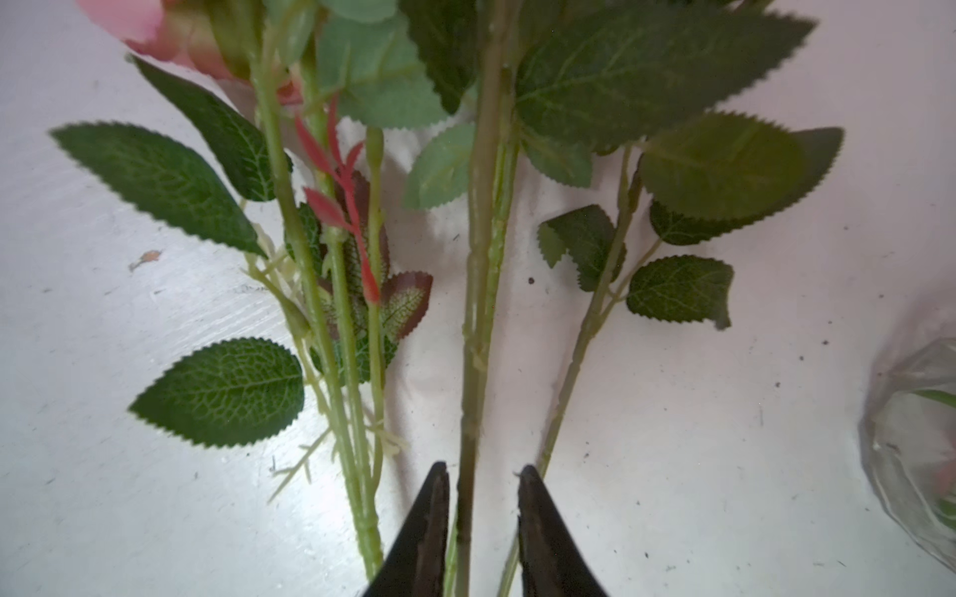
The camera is 12.9 cm above the table.
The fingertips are 4.1 cm off the table.
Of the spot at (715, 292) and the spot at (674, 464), the spot at (674, 464) is lower.
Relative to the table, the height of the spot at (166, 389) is 3.5 cm.
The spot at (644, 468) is 0.0 cm above the table.
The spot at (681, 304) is 2.5 cm above the table.
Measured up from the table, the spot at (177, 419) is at 3.7 cm.
